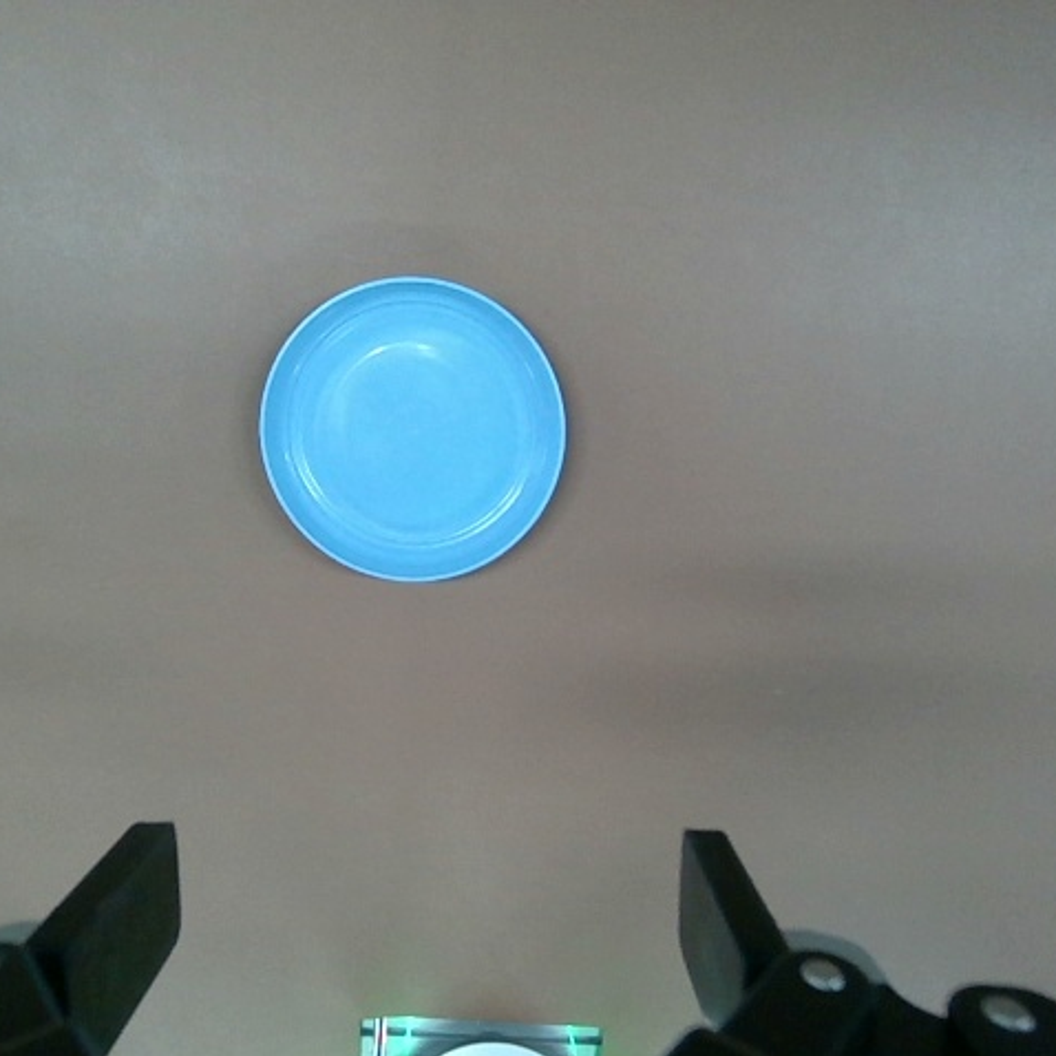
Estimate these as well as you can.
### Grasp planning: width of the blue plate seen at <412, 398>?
Roughly 19.9cm.

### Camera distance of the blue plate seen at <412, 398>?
57.3cm.

